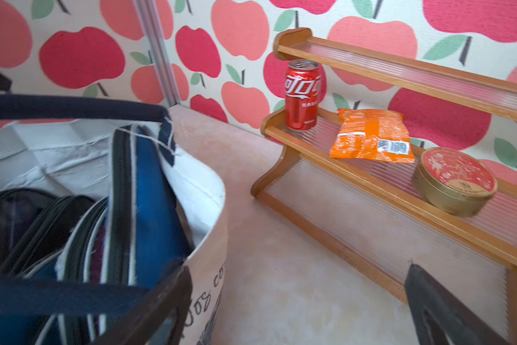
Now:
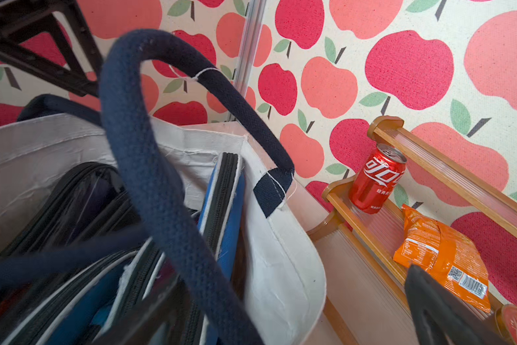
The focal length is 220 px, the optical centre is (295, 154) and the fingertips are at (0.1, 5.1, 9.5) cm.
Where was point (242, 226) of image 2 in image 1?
[166, 184]
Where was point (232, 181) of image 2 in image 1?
[129, 148]
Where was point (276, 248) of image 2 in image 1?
[189, 187]
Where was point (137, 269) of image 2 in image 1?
[68, 249]
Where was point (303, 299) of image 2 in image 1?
[218, 212]
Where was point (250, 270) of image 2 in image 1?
[184, 213]
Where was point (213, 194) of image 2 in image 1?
[113, 165]
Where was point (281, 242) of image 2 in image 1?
[190, 181]
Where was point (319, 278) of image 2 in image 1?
[222, 192]
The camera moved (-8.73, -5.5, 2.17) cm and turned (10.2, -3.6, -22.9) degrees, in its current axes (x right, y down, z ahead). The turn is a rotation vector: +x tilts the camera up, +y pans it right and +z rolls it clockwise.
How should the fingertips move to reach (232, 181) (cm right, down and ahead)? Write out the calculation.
Same point in image 1: (129, 148)
Lens distortion: small
Corrected for the turn = (129, 148) rotated by (-10.2, 3.6, 22.9) degrees = (158, 127)
Shift in x = 158 − 232 = -74 px
Pixels from centre = 158 − 295 = -137 px
Depth = (focal length × move right − pixels from centre × move ahead) ÷ shift = (220 × (-8.73) − (-137) × 2.17) ÷ (-74) = (-1920.6 − (-297.29)) ÷ (-74) = -1623.31 ÷ (-74) = 21.9 cm
Right of the camera ≈ -6.2 cm
Down from the camera ≈ 2.5 cm
From the fingertips = (right, down, depth) − fingertips = (-6.2, 2.5, 21.9) − (0.1, 5.1, 9.5) = (-6.3, -2.6, 12.4) cm
Between the fingers? no
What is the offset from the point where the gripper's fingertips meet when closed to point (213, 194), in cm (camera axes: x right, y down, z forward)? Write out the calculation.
Same point in image 1: (113, 165)
Lens distortion: small
Corrected for the turn = (113, 165) rotated by (-10.2, 3.6, 22.9) degrees = (137, 136)
Shift in x = 137 − 213 = -76 px
Pixels from centre = 137 − 295 = -158 px
Depth = (focal length × move right − pixels from centre × move ahead) ÷ shift = (220 × (-8.73) − (-158) × 2.17) ÷ (-76) = (-1920.6 − (-342.86)) ÷ (-76) = -1577.74 ÷ (-76) = 20.8 cm
Right of the camera ≈ -7.7 cm
Down from the camera ≈ 3.5 cm
From the fingertips = (right, down, depth) − fingertips = (-7.7, 3.5, 20.8) − (0.1, 5.1, 9.5) = (-7.8, -1.6, 11.3) cm
Between the fingers? no
